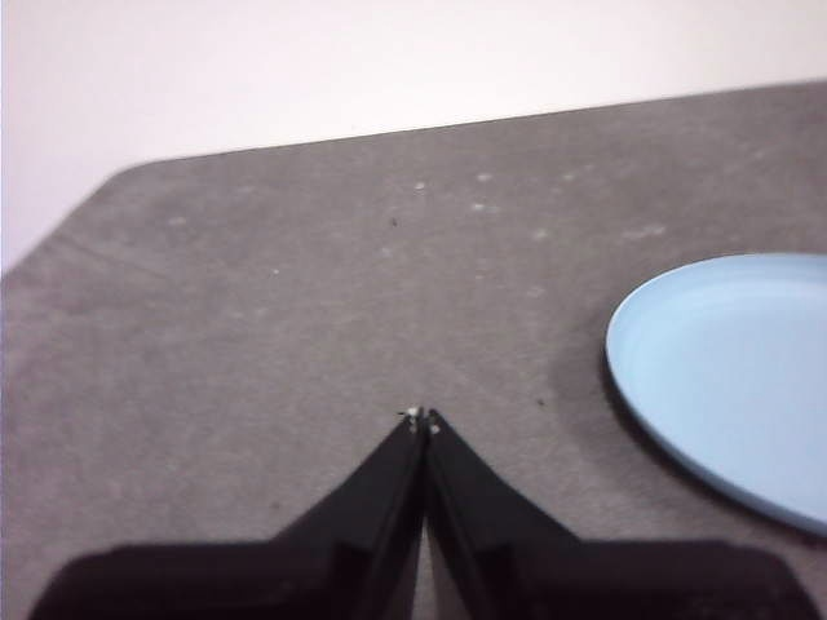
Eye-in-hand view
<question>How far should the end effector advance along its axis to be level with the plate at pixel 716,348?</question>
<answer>18.0 centimeters</answer>
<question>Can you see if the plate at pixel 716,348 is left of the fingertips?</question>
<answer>no</answer>
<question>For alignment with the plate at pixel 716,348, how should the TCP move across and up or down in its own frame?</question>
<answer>16.0 centimeters right; 6.0 centimeters down</answer>
